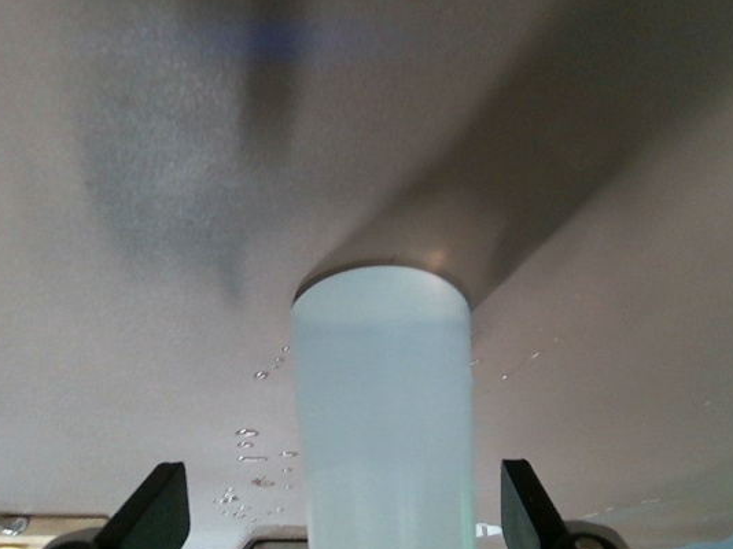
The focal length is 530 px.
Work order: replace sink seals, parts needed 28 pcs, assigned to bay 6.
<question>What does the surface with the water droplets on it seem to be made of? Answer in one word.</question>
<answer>Metal</answer>
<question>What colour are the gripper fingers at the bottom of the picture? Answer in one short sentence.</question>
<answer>The gripper fingers are black.</answer>
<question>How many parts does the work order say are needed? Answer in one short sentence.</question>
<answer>The work order calls for 28 pcs.</answer>
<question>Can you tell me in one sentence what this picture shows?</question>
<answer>A pale, bluish-white cylindrical object sits between two dark gripper fingers, in front of a greyish surface with a few droplets on it.</answer>
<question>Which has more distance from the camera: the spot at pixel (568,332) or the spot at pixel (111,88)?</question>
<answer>the spot at pixel (568,332)</answer>
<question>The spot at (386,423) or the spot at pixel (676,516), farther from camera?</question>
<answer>the spot at pixel (676,516)</answer>
